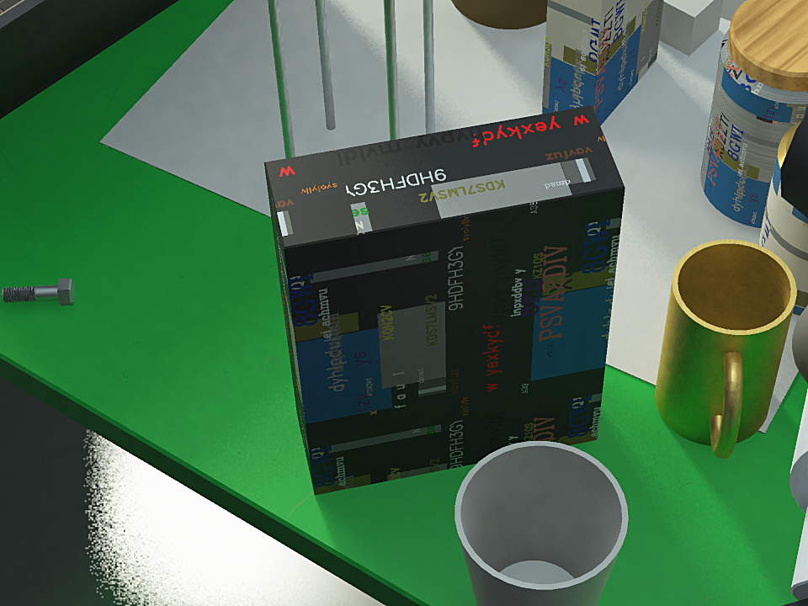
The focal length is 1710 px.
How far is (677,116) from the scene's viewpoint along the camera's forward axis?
1149mm

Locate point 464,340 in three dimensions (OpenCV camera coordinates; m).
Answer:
(0.031, 0.019, 0.888)

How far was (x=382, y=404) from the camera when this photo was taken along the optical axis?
917mm

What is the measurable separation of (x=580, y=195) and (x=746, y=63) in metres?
0.23

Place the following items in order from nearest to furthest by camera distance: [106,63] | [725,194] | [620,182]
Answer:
[620,182] < [725,194] < [106,63]

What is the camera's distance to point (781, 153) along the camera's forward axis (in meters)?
0.98

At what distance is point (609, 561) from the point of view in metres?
0.83

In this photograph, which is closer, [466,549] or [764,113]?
[466,549]

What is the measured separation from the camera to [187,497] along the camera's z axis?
6.026ft

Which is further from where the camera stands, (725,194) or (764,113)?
(725,194)

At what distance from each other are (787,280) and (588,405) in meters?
0.13

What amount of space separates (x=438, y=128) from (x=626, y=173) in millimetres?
131

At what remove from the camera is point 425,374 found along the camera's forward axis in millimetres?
904

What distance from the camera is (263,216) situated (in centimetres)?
110.5

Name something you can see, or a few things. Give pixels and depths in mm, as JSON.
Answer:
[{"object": "cup", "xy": [539, 526], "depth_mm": 917}, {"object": "box", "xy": [447, 293], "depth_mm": 854}]

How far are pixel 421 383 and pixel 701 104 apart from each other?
35.9 cm

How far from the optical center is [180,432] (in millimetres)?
1002

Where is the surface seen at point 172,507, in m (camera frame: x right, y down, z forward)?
(-0.247, 0.219, 1.830)
